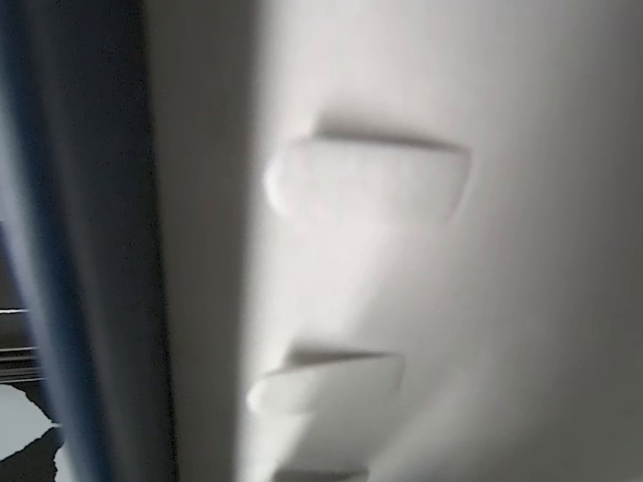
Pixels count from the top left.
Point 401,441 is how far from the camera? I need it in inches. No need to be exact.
3 in

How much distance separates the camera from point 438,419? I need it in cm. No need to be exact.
7 cm

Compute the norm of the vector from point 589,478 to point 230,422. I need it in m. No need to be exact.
0.06 m

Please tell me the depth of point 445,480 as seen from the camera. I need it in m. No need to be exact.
0.08 m

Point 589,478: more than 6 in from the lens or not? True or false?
false

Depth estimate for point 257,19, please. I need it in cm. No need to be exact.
4 cm

